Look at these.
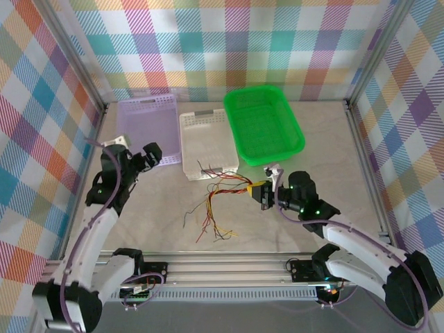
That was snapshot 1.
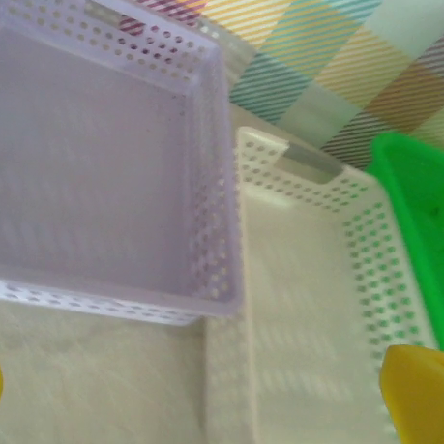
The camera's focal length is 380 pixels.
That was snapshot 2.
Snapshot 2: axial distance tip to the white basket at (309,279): 29.1 centimeters.
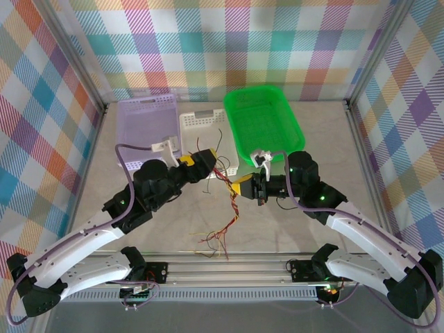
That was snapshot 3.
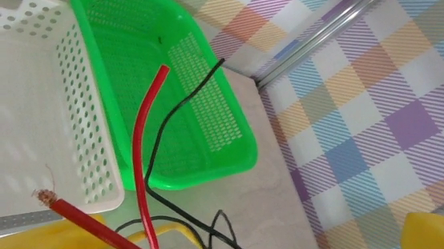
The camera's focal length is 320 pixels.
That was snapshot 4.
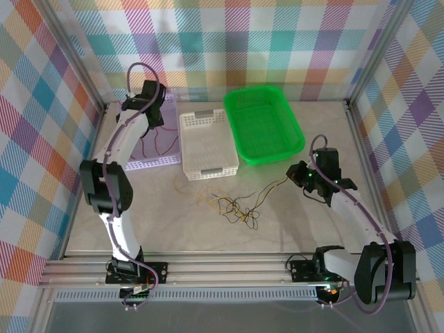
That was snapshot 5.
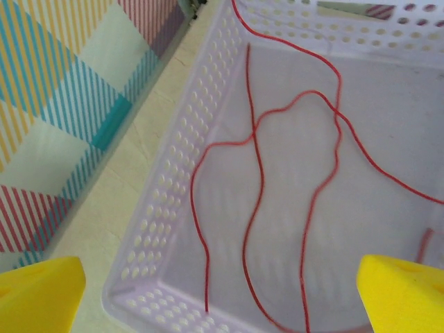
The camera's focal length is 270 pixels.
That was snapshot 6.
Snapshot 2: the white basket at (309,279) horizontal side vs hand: Right.
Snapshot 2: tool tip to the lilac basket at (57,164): 31.2 centimeters.
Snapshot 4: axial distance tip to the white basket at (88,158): 24.6 centimeters.
